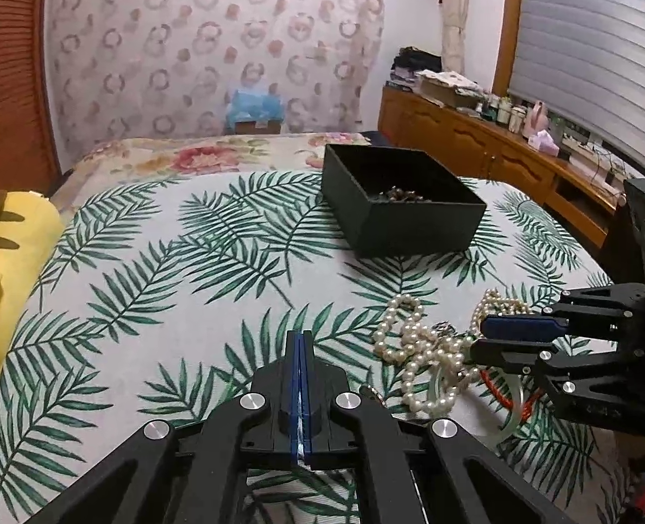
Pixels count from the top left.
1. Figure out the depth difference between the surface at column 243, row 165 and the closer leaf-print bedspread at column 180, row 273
0.86 m
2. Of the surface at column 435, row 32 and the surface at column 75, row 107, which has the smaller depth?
the surface at column 75, row 107
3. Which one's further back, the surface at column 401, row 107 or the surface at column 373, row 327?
the surface at column 401, row 107
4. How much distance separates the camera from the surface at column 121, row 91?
1.45 m
